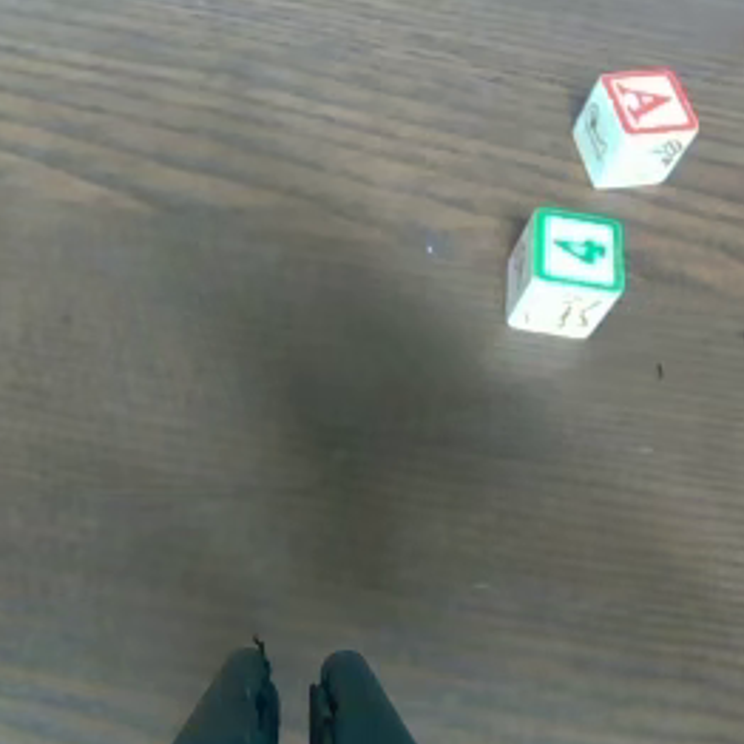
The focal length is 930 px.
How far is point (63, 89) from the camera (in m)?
0.349
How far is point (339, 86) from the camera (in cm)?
36.3
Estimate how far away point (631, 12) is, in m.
0.399
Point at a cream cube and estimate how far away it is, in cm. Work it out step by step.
Pixel: (563, 271)
Opposite edges: (557, 332), (576, 214)
Span in the image = sqrt((576 - 557)**2 + (332 - 214)**2) = 120 px
Physical span ~ 4.0 cm
Depth = focal length * physical span / span in the image = 930 * 4.0 / 120 = 31.0 cm
